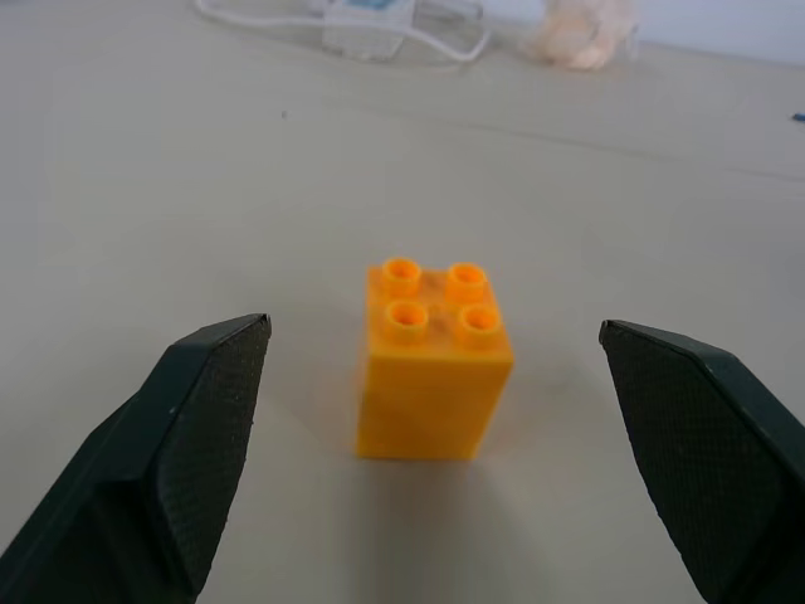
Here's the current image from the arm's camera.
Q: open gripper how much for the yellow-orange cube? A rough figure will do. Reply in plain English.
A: I'd estimate 3 centimetres.
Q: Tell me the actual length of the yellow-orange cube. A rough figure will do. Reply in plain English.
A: It comes to about 5 centimetres.
